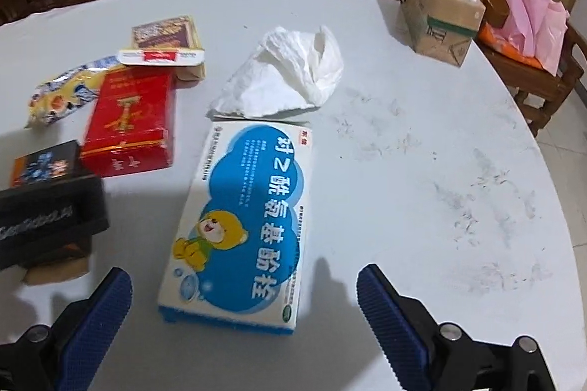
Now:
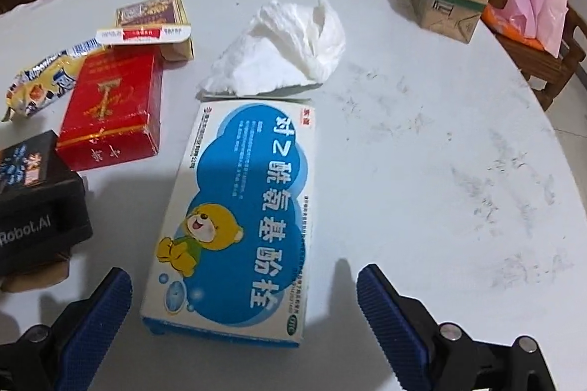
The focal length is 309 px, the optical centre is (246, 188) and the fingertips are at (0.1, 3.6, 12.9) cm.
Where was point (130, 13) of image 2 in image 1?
[146, 33]
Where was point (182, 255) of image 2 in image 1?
[194, 252]
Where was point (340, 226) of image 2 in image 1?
[332, 231]
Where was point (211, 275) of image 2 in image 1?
[219, 270]
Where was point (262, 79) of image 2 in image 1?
[267, 103]
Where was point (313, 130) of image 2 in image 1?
[310, 149]
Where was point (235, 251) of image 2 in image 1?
[240, 250]
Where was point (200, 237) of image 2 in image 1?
[210, 238]
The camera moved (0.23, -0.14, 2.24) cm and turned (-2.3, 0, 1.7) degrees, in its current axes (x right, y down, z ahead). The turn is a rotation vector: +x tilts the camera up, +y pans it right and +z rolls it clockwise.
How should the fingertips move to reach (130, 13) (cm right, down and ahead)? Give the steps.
Same point in image 1: (146, 33)
Lens distortion: too large to triangulate
Depth ≈ 21.7 cm
Right of the camera ≈ -9.8 cm
Down from the camera ≈ -14.7 cm
From the fingertips = (right, down, depth) − fingertips = (-9.8, -14.7, 21.7) − (0.1, 3.6, 12.9) = (-9.9, -18.3, 8.8) cm
Between the fingers? no
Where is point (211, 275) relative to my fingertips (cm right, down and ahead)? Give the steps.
Same point in image 1: (219, 270)
Lens distortion: small
With the camera's turn undone = (219, 270) rotated by (2.3, 0, -1.7) degrees = (222, 258)
Shift in y = 258 − 275 = -17 px
Pixels from centre = 258 − 188 = 70 px
Depth = (focal length × move down − pixels from centre × move ahead) / shift = (309 × (-0.14) − 70 × 2.24) / (-17) = (-43.26 − 156.8) / (-17) = -200.06 / (-17) = 11.8 cm
Right of the camera = (x − centre x) × depth / focal length = (211 − 246) × 11.8 / 309 = -1.3 cm
Down from the camera = (y − centre y) × depth / focal length = (275 − 188) × 11.8 / 309 = 3.3 cm
From the fingertips = (right, down, depth) − fingertips = (-1.3, 3.3, 11.8) − (0.1, 3.6, 12.9) = (-1.4, -0.3, -1.1) cm
Between the fingers? yes
